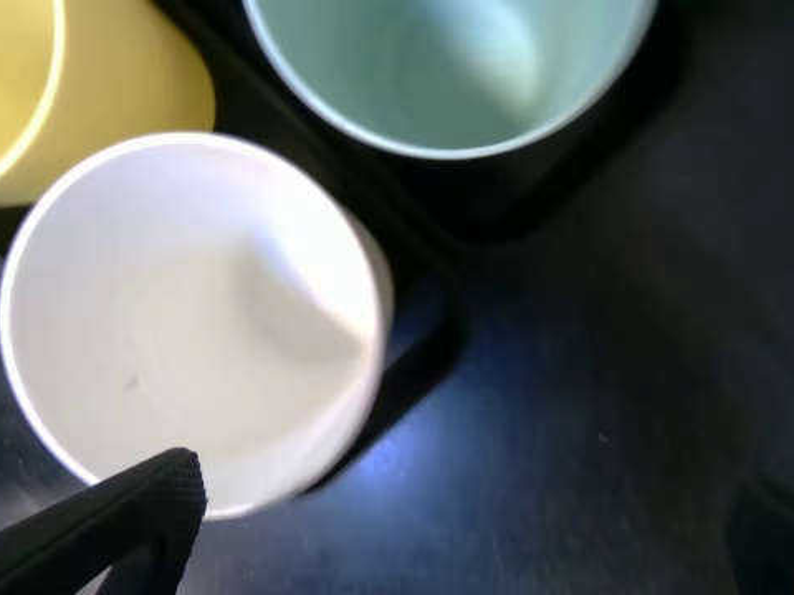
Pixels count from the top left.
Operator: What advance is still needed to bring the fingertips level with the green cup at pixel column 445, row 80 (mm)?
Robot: 124 mm
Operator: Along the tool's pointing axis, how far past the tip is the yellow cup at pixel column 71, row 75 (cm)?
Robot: 3.7 cm
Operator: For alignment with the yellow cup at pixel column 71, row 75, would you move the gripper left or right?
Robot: left
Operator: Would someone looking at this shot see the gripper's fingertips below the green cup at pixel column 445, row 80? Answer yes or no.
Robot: yes
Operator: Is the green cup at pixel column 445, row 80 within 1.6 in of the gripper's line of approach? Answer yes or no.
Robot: no
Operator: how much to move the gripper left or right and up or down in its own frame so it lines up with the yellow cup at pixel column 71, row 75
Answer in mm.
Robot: left: 76 mm / up: 64 mm
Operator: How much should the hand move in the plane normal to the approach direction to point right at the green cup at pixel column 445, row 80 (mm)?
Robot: left: 9 mm / up: 54 mm
